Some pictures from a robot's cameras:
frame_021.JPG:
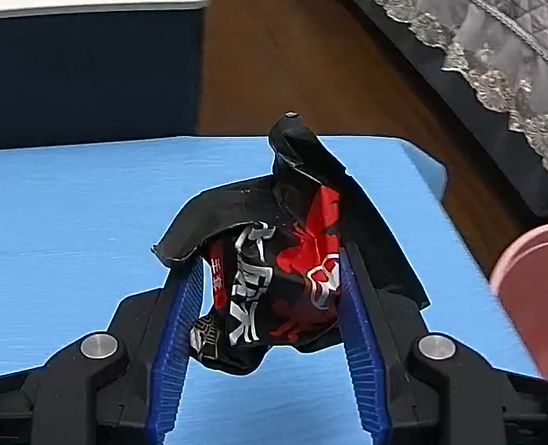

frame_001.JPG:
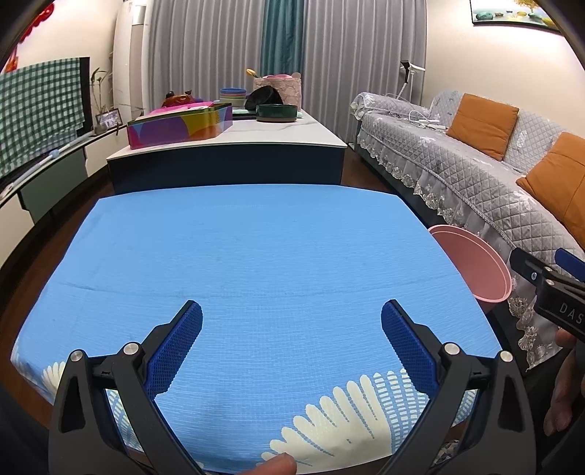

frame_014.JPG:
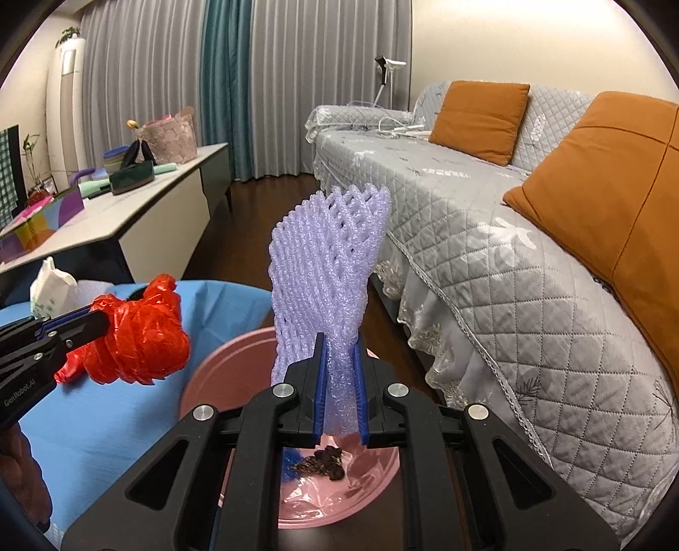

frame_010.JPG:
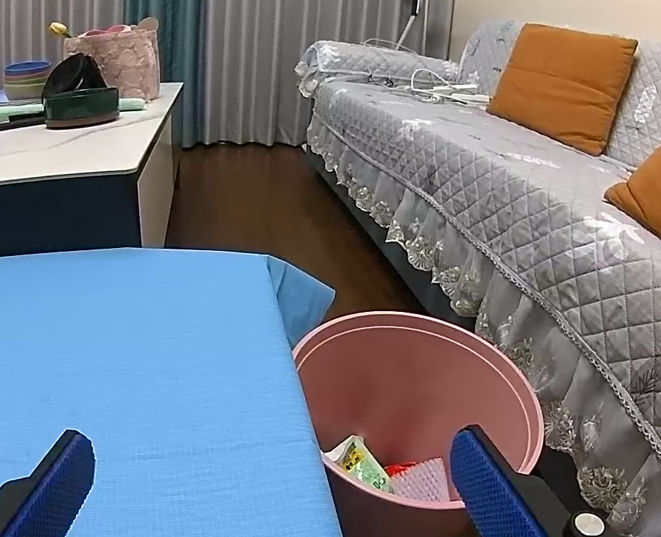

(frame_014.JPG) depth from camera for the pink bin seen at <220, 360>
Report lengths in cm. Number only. 29.4
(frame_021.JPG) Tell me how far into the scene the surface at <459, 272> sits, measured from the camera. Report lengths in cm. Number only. 26.5
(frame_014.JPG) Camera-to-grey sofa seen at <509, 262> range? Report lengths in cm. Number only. 25.6
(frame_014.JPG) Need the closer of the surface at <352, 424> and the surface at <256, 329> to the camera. surface at <352, 424>
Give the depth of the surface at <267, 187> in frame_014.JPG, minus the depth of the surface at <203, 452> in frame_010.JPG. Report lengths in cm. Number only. 156.1
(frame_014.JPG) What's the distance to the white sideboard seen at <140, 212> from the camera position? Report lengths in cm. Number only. 37.4
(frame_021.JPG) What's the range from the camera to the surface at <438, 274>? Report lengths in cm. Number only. 26.3
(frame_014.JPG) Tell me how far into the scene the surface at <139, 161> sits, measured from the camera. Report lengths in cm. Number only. 58.3
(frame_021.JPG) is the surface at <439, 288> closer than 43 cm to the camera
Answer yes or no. Yes
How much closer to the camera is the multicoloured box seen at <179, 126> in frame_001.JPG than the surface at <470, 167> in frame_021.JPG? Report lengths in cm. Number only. 42.2
